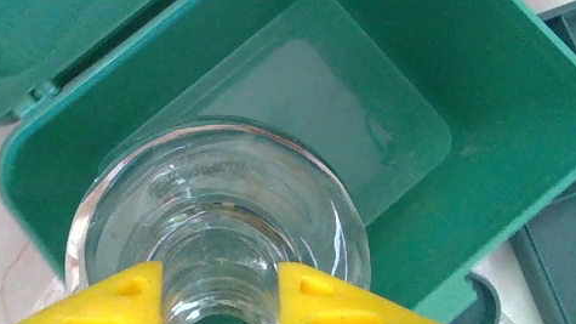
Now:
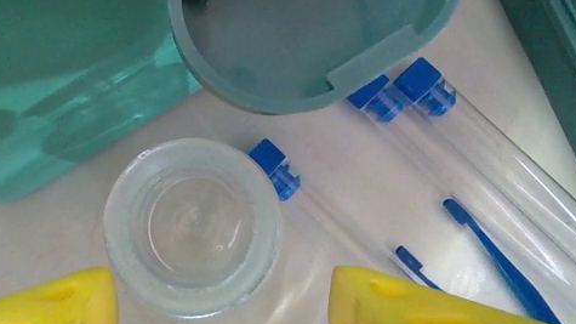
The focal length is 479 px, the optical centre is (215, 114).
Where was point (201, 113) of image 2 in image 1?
hidden
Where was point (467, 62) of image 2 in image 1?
hidden
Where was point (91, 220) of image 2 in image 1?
out of view
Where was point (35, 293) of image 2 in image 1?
on the gripper
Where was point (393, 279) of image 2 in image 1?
on the gripper
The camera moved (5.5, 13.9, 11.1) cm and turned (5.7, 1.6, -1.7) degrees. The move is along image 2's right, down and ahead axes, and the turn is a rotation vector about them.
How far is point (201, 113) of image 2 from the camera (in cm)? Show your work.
Match in image 1: hidden, so can't triangulate
Depth ≈ 17.8 cm
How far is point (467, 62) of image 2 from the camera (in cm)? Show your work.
Match in image 1: hidden, so can't triangulate
Depth ≈ 18.3 cm
